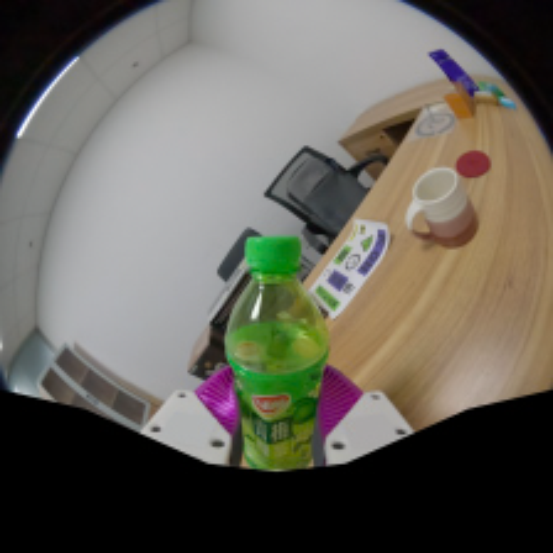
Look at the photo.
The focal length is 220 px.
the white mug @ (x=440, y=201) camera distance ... 7.0 in
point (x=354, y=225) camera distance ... 18.2 in
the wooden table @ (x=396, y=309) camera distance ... 10.1 in
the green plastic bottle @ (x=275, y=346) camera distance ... 3.6 in
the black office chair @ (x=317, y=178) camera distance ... 40.9 in
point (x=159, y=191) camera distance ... 52.3 in
